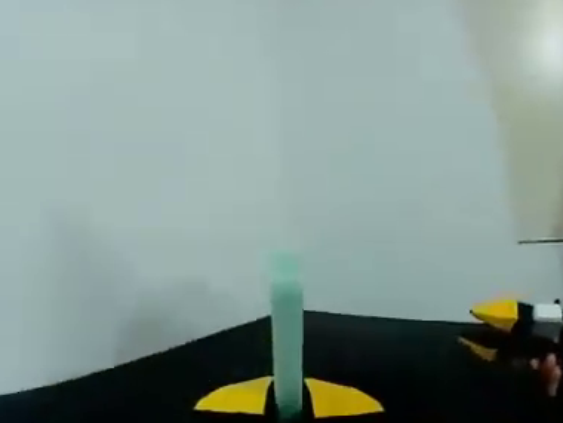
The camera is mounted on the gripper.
**Question:** I need the actual distance from point (202, 210) to point (440, 273), not the on-screen one. (in centimeters)
**Answer:** 49 centimetres

**Question:** I need the actual distance from point (393, 269) to point (356, 85), not the on-screen one. (in centimeters)
**Answer:** 42 centimetres

**Question:** I need the actual distance from point (427, 77) to point (446, 31), not the on-screen one. (in centimeters)
**Answer:** 12 centimetres

**Question:** Point (440, 273) — depth, in centimeters?
**Answer:** 56 centimetres

**Question:** What's the camera depth reading for point (365, 192), in centimeters?
**Answer:** 66 centimetres

